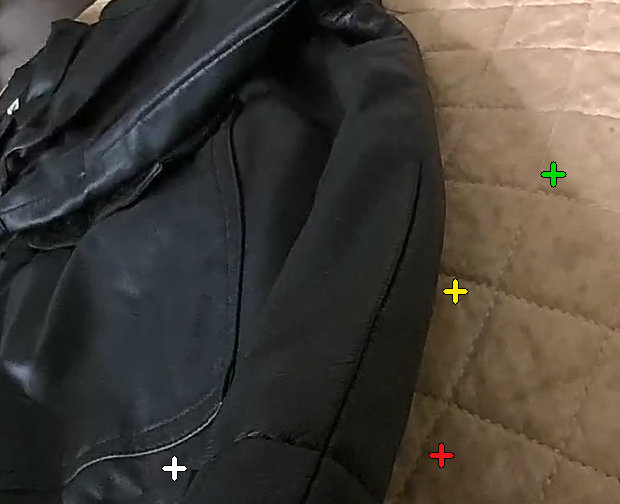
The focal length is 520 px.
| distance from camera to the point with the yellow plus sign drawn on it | 13 centimetres. |
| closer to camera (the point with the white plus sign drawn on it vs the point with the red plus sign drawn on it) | The point with the red plus sign drawn on it. |
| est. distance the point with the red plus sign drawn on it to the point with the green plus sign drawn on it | 8 centimetres. |
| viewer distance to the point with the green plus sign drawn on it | 13 centimetres. |
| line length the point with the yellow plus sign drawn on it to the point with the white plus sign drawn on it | 10 centimetres. |
